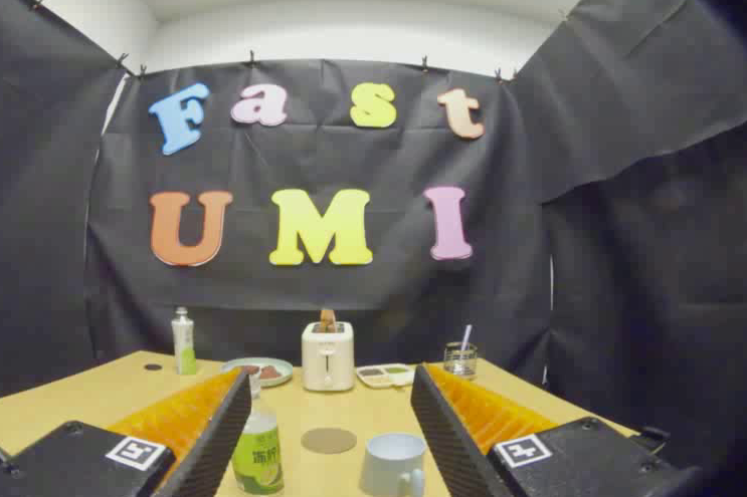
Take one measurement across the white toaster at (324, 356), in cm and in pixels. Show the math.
True size: about 11.8 cm
Edges: (301, 357), (353, 355)
Apparent size = sqrt((353 - 301)^2 + (357 - 355)^2) = 52 px
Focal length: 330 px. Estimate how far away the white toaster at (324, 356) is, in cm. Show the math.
Depth = focal length * true size / apparent size = 330 * 11.8 / 52 = 74.9 cm
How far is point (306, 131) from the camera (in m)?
1.135
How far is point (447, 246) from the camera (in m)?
1.072
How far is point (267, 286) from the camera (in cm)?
101.7
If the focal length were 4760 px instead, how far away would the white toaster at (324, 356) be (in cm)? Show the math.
Depth = focal length * true size / apparent size = 4760 * 11.8 / 52 = 1080.2 cm
